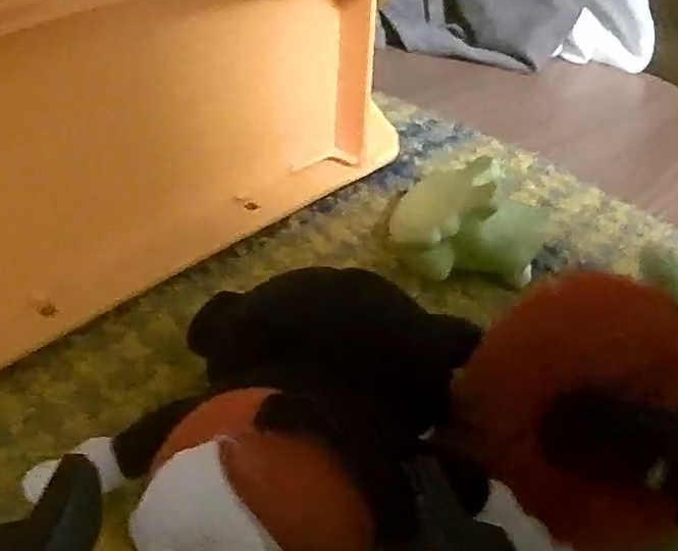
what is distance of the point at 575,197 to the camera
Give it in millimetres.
Somewhere near 311 millimetres.

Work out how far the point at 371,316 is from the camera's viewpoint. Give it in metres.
Its depth is about 0.151 metres.

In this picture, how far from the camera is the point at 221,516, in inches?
3.5 inches.

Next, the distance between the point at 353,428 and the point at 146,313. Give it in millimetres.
~130 millimetres

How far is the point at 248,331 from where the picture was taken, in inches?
Roughly 5.8 inches from the viewpoint.

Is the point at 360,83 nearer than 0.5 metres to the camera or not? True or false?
true

